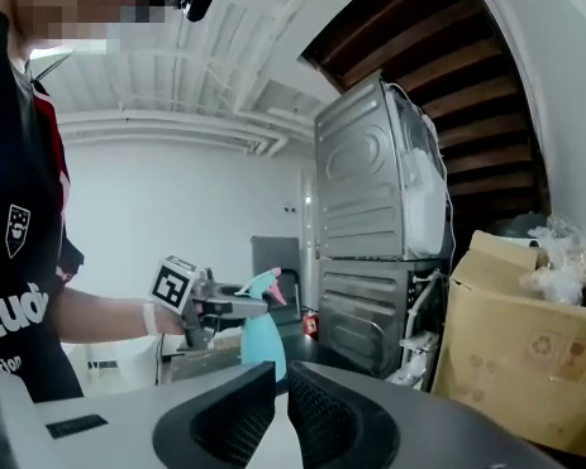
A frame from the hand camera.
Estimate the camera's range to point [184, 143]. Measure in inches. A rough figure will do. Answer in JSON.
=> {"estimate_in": 80}
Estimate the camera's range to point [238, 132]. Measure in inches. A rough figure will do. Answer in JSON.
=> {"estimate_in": 79}
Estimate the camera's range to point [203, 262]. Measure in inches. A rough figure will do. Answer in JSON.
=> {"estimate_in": 78}
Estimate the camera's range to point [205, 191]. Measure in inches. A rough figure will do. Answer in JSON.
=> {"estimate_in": 83}
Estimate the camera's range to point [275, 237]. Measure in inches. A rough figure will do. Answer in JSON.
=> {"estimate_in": 90}
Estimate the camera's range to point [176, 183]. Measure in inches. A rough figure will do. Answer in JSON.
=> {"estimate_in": 77}
